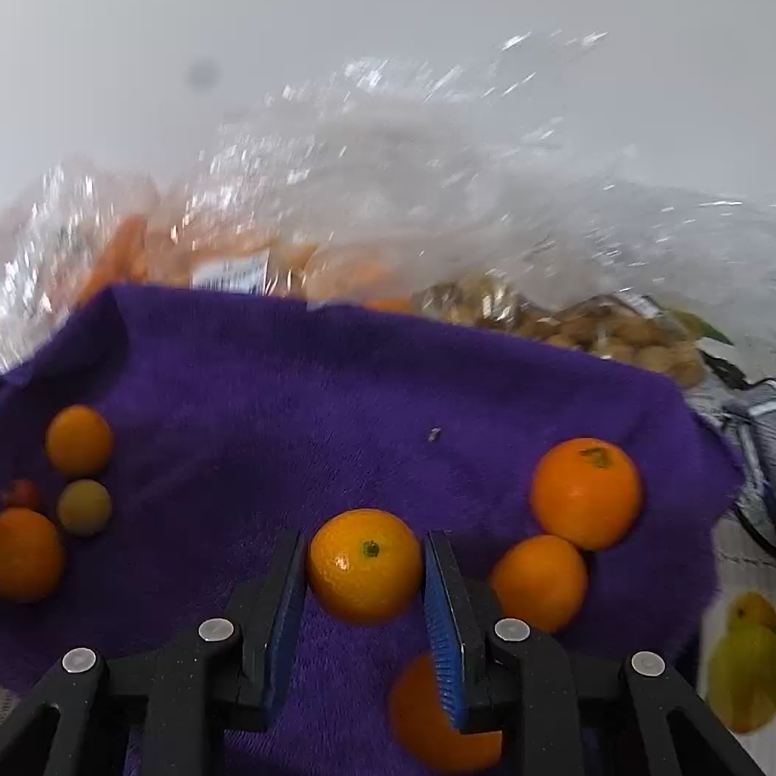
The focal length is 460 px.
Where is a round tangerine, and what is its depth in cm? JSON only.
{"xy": [364, 564], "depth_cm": 10.4}
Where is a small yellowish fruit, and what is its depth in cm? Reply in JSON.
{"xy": [84, 507], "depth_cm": 16.4}
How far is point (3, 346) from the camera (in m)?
0.28
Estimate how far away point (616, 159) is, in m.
0.16
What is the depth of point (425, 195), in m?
0.22
